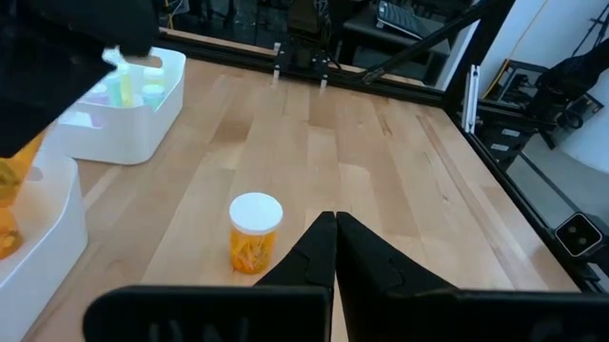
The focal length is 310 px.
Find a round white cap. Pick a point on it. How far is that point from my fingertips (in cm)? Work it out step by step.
Where the fingertips would meet: at (335, 227), depth ≈ 11.0 cm
Round white cap: at (257, 212), depth ≈ 26.1 cm
Ahead = object depth - fingertip depth = 26.1 - 11.0 = 15.1 cm
Right of the fingertips ≈ -5.2 cm
Down from the fingertips ≈ 1.3 cm
Distance = √(ahead² + right² + down²) = √(15.1² + (-5.2)² + 1.3²) = 16.0 cm
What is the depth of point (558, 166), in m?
2.75
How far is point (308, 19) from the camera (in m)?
0.61
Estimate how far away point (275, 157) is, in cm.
44.6
